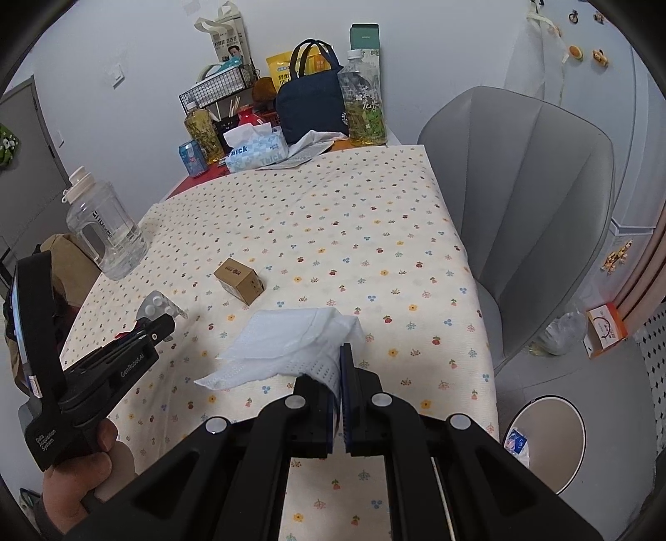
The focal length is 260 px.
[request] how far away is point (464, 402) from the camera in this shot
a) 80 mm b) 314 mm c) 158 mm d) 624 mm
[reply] c
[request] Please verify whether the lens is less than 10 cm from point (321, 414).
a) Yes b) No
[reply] a
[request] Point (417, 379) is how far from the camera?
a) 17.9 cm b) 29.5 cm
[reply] a
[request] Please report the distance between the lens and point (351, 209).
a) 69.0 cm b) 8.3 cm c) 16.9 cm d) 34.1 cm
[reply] d
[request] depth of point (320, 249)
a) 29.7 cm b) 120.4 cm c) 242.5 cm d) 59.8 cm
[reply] a
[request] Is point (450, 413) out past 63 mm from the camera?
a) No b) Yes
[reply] b
